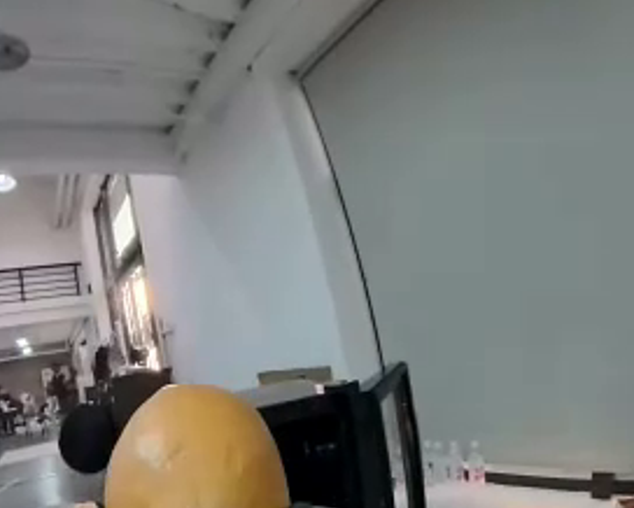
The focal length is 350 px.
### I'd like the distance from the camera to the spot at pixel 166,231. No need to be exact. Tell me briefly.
It's 3.2 metres away.

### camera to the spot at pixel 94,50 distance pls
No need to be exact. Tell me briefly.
Approximately 1.8 metres.

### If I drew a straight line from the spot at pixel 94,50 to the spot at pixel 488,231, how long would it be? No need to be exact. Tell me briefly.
2.3 metres or so.

